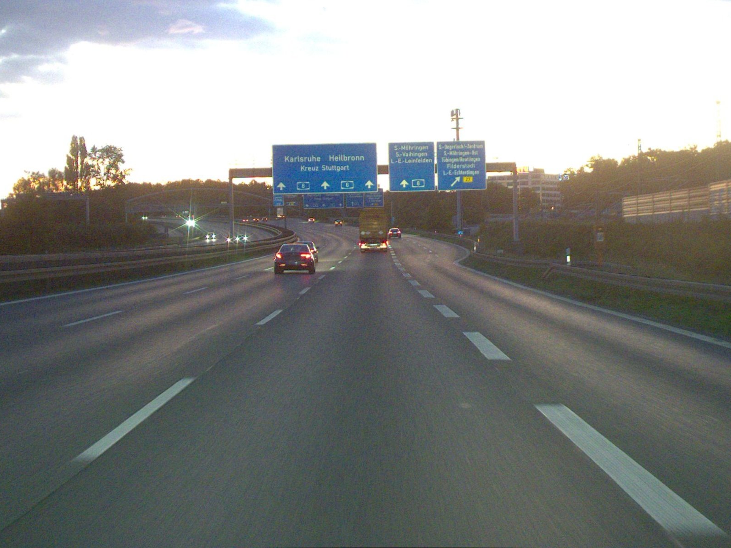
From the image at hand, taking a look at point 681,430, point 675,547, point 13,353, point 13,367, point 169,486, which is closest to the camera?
point 675,547

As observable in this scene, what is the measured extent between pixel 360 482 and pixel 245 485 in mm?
730

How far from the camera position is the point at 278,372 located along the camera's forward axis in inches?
707

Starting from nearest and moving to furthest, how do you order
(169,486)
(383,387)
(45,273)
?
(169,486) → (383,387) → (45,273)

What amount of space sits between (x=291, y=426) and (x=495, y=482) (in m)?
3.35

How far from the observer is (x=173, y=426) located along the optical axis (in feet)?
42.0

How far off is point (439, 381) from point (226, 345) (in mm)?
6265

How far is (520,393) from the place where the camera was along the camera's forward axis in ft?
51.1

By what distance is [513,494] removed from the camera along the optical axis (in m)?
9.52

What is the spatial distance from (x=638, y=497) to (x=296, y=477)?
2.25 m

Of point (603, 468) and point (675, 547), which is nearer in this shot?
point (675, 547)

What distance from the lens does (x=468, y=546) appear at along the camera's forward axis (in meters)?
7.83

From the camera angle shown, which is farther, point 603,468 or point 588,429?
point 588,429

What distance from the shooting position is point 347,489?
9.56 meters

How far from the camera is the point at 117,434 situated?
12.3m

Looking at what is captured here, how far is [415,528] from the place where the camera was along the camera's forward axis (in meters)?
8.29

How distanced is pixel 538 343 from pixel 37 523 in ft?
49.7

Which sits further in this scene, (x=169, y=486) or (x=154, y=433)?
(x=154, y=433)

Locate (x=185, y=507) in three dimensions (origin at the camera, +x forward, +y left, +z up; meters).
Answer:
(8.92, 1.02, -1.32)

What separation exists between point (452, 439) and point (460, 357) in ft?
27.4

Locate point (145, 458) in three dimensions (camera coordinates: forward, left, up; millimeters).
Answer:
(10869, 1521, -1270)

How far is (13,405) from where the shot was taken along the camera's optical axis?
14.4 m

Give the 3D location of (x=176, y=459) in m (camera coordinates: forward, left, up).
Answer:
(10.88, 1.31, -1.28)
